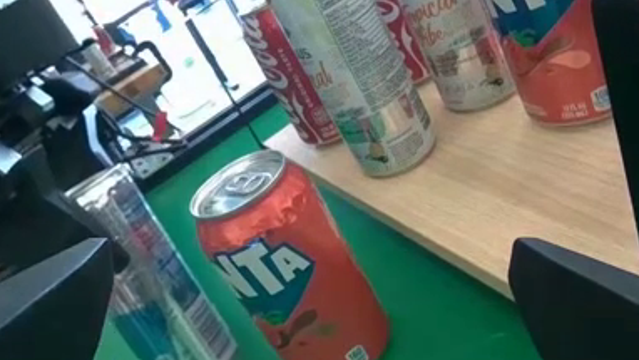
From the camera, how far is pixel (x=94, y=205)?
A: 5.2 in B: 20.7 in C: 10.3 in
C
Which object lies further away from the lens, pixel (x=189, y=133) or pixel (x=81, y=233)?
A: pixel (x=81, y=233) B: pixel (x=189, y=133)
B
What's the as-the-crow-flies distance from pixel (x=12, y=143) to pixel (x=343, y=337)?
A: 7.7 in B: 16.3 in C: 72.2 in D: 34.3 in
A
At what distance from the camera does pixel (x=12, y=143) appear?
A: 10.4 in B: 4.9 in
A
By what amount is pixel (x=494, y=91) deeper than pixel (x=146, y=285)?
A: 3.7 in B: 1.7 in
A
